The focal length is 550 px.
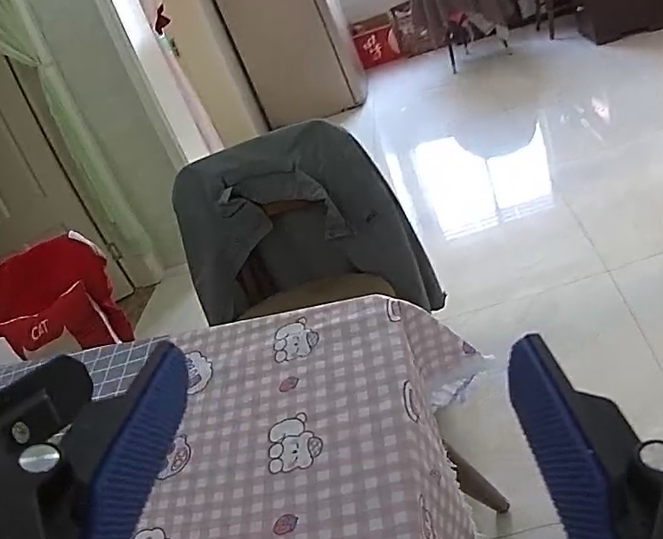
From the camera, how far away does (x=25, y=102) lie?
2135mm

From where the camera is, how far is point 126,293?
8.852ft

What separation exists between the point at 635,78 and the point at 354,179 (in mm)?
2286

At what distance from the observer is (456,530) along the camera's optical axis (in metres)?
0.570

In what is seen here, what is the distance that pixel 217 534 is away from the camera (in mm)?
508

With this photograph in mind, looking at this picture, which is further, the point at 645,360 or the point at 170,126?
the point at 170,126

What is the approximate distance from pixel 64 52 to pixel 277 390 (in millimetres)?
2169

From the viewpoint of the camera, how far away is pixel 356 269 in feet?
4.534

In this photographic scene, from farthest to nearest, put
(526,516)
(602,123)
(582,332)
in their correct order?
(602,123) > (582,332) > (526,516)

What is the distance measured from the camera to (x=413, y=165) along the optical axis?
270.3 centimetres

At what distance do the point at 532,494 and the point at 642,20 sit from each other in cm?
338.3

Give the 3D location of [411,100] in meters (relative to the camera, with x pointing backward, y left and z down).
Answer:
(-3.505, -0.535, -1.125)

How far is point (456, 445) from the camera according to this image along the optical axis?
1.330 m

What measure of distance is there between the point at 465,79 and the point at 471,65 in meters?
0.316

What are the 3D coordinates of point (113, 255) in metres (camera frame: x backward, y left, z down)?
(-2.610, 1.097, -0.051)

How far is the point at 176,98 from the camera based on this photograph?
2484 mm

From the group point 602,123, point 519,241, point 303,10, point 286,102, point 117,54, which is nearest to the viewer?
point 519,241

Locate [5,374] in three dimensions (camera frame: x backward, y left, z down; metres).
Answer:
(-0.930, 0.638, 0.224)

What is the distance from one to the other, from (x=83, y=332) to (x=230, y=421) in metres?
0.763

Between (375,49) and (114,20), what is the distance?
9.172 ft

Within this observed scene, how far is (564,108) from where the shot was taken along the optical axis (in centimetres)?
261.1

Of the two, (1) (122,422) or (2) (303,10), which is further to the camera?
(2) (303,10)

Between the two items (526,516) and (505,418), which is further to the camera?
(505,418)
